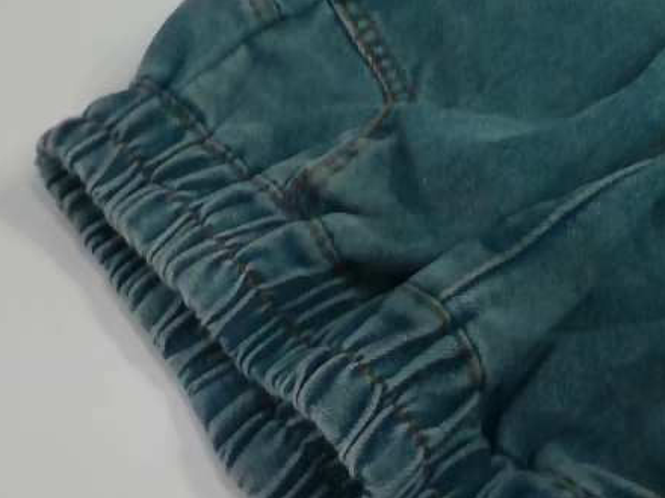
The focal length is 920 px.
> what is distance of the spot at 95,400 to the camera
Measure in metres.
0.248 m from the camera.
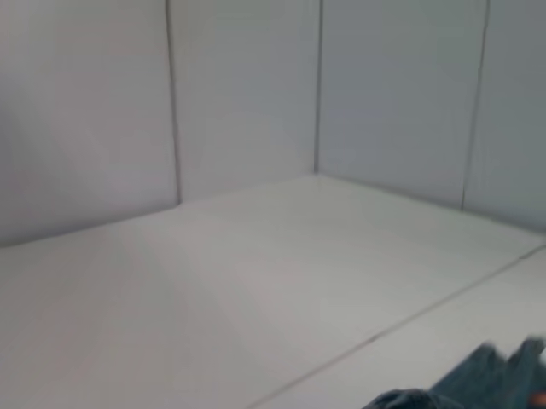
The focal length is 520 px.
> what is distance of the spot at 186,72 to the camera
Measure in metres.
1.022 m from the camera.
